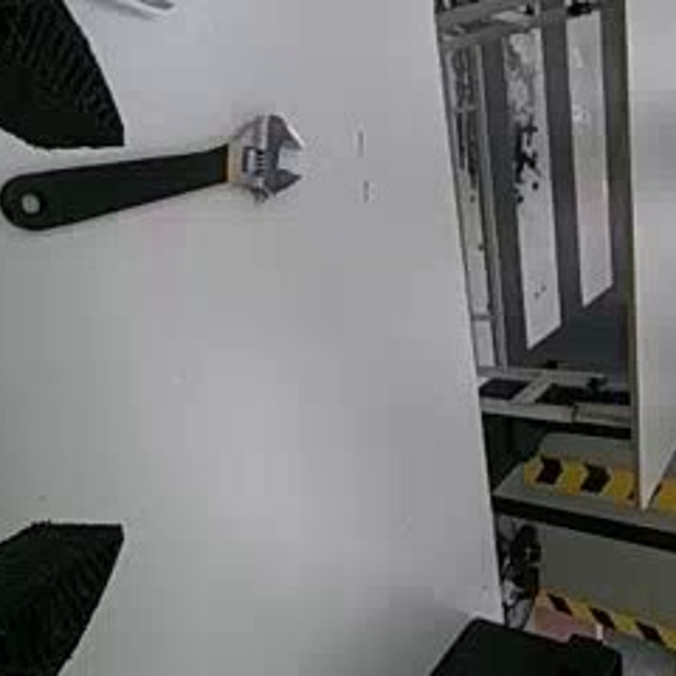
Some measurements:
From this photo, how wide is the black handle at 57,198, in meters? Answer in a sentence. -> Width-wise, the black handle at 57,198 comes in at 0.022 m.
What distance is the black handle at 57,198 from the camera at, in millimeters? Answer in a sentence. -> Relative to the camera, the black handle at 57,198 sits at a depth of 281 mm.
